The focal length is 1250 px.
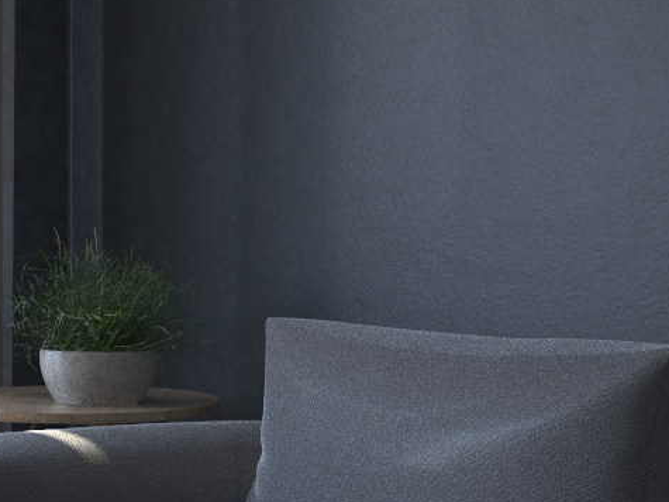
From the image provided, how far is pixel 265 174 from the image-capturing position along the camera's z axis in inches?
107

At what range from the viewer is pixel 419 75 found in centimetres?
232

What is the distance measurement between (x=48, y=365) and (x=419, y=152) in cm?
82

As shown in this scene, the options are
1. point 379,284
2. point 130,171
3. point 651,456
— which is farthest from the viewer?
point 130,171

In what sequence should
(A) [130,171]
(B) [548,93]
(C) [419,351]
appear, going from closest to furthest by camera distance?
(C) [419,351] → (B) [548,93] → (A) [130,171]

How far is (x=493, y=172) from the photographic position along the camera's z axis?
216 centimetres

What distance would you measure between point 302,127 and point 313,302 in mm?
360

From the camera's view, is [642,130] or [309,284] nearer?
[642,130]

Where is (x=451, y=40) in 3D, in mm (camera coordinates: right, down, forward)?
(202, -365, 2259)

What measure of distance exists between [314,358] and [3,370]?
1.43 metres

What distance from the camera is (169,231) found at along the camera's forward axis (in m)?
3.03

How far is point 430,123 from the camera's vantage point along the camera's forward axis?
7.53 ft

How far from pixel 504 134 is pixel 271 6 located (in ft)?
2.52

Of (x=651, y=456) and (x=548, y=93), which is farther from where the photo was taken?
(x=548, y=93)

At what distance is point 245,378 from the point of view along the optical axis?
9.02 ft

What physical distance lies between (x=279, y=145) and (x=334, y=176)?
207 mm

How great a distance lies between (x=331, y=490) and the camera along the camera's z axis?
1.83 metres

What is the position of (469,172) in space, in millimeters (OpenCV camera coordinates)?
(233, -133, 2211)

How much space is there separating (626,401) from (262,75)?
143 cm

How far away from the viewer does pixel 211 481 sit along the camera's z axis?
211 cm

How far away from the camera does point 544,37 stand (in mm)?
2085

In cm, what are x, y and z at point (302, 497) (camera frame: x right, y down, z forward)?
(-5, 38, 189)
